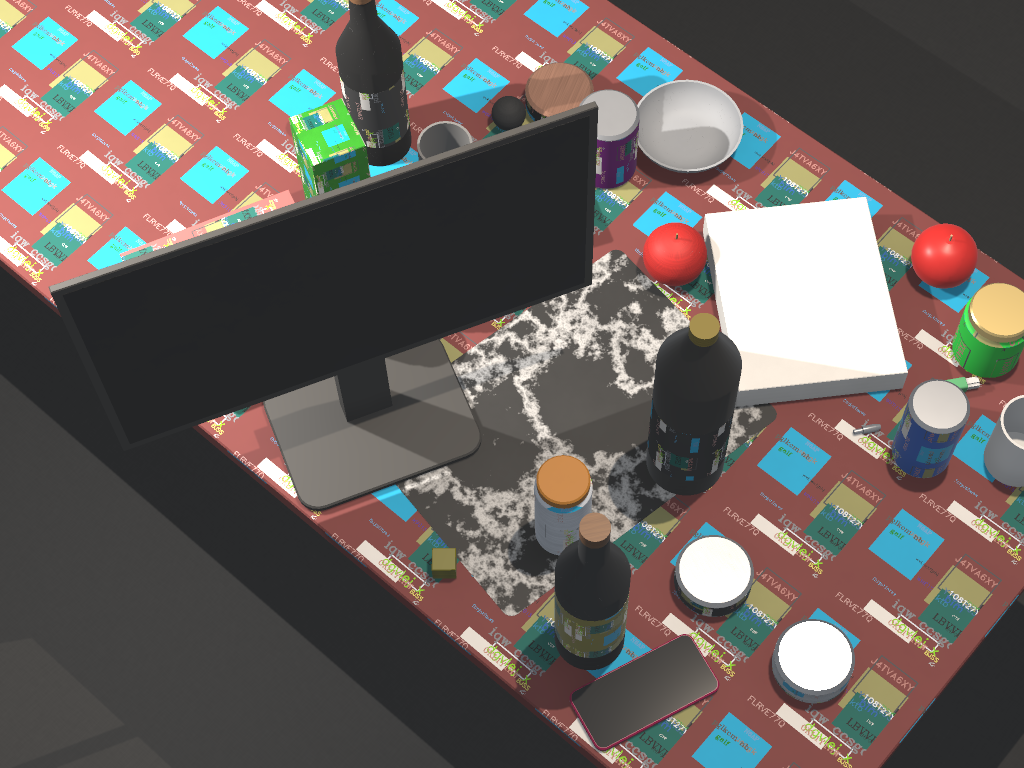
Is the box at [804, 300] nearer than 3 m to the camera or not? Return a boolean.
true
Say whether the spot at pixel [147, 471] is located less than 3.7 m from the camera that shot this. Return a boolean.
true
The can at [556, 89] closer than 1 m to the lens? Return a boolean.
false
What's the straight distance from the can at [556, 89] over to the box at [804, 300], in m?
0.42 m
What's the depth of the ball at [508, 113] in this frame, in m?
2.33 m
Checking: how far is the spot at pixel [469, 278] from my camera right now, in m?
1.98 m
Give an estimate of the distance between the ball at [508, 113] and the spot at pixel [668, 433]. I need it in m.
0.53 m
